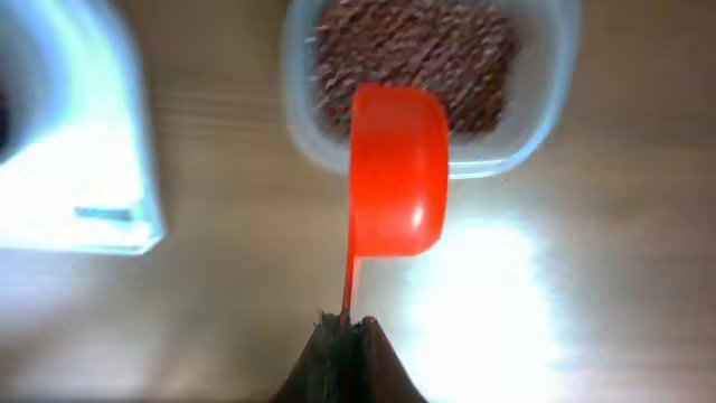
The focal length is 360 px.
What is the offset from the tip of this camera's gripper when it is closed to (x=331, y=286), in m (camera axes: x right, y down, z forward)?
(-0.022, 0.046, 0.252)

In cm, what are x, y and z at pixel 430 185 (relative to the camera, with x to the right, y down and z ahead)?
(2.3, -0.5, 11.0)

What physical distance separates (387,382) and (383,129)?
0.074 metres

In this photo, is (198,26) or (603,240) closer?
(198,26)

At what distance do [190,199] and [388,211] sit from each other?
25.4cm

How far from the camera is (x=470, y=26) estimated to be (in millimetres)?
228

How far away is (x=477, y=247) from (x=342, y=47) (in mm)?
213

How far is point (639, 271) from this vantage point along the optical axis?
0.341 metres

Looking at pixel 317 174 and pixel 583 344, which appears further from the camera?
pixel 583 344

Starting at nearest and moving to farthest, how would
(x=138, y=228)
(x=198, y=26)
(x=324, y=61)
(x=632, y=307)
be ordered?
(x=324, y=61), (x=198, y=26), (x=138, y=228), (x=632, y=307)

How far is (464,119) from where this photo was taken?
25.1cm

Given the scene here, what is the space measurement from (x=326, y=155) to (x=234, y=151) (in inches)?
4.27

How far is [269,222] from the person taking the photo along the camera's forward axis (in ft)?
1.057

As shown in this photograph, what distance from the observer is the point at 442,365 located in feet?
1.257

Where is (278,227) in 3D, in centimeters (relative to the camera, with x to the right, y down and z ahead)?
(-6.9, 2.4, 32.4)

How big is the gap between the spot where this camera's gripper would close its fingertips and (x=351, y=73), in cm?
17.6

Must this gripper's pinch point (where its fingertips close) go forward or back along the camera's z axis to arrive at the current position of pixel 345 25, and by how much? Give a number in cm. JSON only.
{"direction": "forward", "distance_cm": 12.1}

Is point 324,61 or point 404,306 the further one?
point 404,306

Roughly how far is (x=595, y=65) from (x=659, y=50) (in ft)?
0.154

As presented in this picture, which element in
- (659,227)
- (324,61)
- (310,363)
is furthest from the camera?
(659,227)

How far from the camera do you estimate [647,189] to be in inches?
12.26

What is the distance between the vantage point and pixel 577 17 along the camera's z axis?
0.263 m

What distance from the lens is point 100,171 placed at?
28.1 centimetres

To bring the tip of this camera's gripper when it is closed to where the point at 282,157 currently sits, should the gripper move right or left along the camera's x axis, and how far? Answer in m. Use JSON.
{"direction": "left", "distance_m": 0.060}

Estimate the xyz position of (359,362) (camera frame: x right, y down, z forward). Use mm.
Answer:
(1, 33, 73)

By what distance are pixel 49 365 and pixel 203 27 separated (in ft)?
1.274

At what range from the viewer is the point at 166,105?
285 mm
